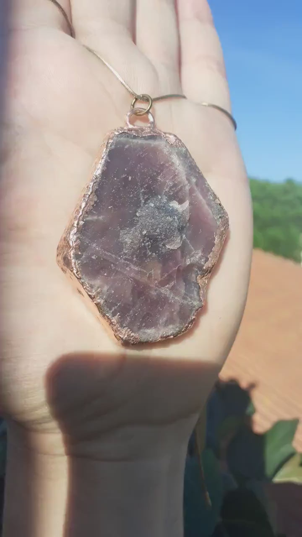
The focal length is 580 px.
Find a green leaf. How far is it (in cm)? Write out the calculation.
Position in the image: (279, 446)
Endpoints: (267, 477), (288, 420)
Size in the image = √((288 - 267)² + (477 - 420)²) = 61 px
True size ≈ 4.2 cm
Distance = focal length × true size / size in the image = 580 × 4.2 / 61 = 39.9 cm
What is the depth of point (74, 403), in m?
0.245
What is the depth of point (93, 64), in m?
0.271
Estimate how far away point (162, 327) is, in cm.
25.3
